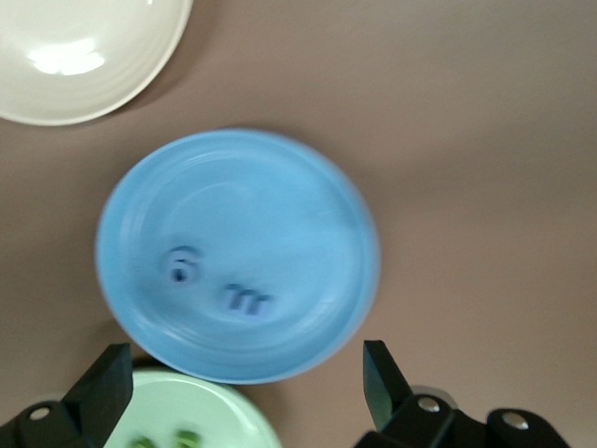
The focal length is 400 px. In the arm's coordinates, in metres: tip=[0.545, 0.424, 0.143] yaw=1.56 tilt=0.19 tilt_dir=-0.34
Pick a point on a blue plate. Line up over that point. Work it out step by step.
Blue plate: pixel (238, 249)
Going straight down, the gripper lands at: (268, 230)
Error right in the picture: about -0.024 m
Error up in the picture: about -0.016 m
Picture right, in the arm's axes = (cos(yaw), sin(yaw)) = (cos(1.56), sin(1.56)) = (0.011, 1.000)
Picture up, in the arm's axes = (-sin(yaw), cos(yaw)) = (-1.000, 0.011)
Move = error right * picture right + error up * picture up = -0.024 * (0.011, 1.000) + (-0.016) * (-1.000, 0.011) = (0.016, -0.024) m
New position = tip + move = (0.545, 0.424) + (0.016, -0.024) = (0.561, 0.400) m
Distance to move = sqrt(0.016^2 + (-0.024)^2) = 0.029 m
Lined up already (within 0.02 m)? 0.029 >= 0.02, so no
